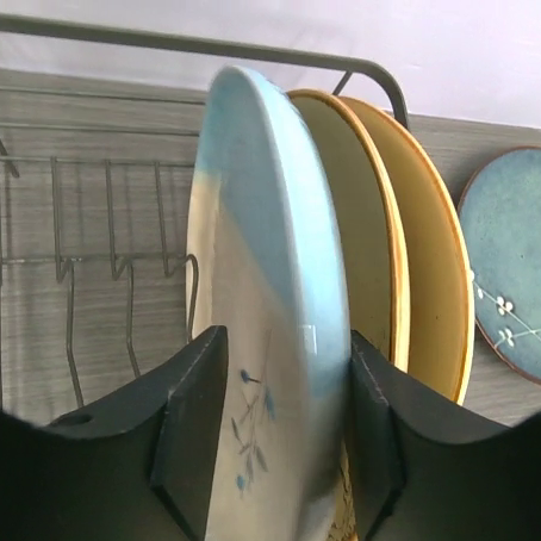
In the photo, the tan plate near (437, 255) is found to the right of the gripper.
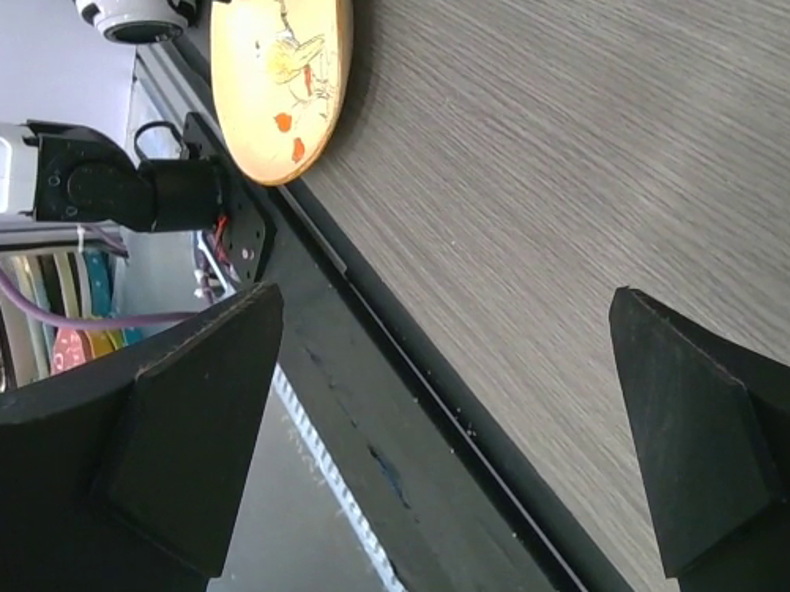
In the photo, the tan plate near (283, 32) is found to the left of the gripper.
